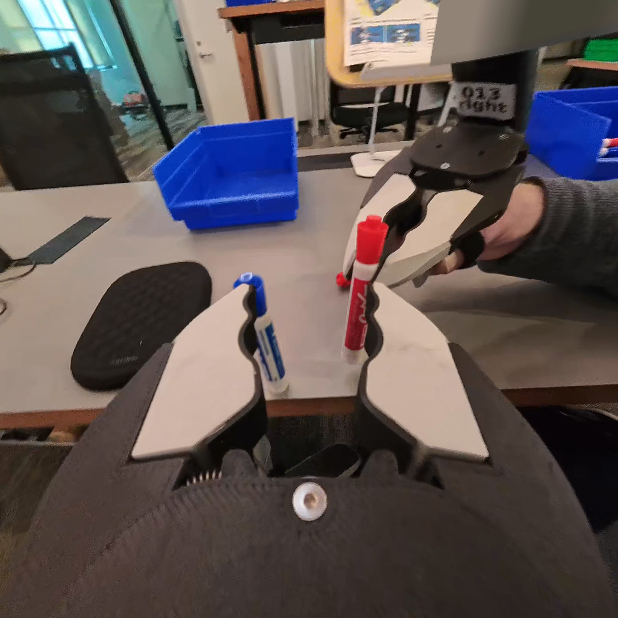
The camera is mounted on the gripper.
| range the blue marker located at <266, 336> to the blue bin located at <231, 179> | 57.2 centimeters. |
| d(point <557, 197>, point <392, 134>) | 387.1 centimeters. |
| closer one (the blue marker located at <266, 336>, the blue bin located at <231, 179>) | The blue marker. |
| point <603, 183> depth value | 23.7 centimeters. |
| point-to-point distance point <3, 75>–point <549, 543> | 163.4 centimeters. |
| point <549, 543> range from camera | 4.8 centimeters. |
| point <355, 43> z distance from camera | 50.4 centimeters. |
